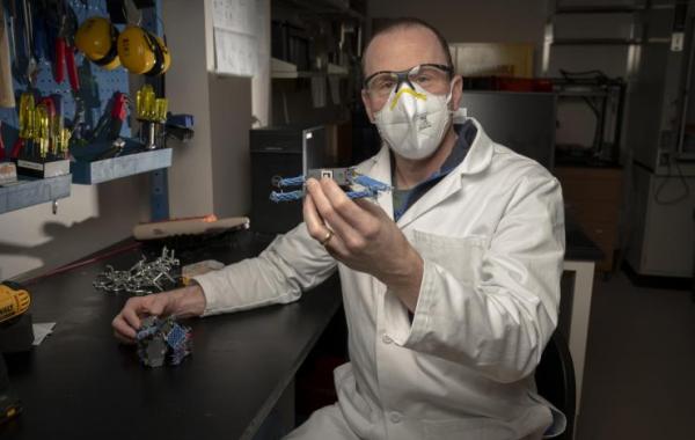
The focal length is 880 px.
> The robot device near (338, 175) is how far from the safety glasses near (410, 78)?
0.31 meters
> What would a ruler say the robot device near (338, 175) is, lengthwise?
0.15 meters
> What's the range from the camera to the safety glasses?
1.41 meters
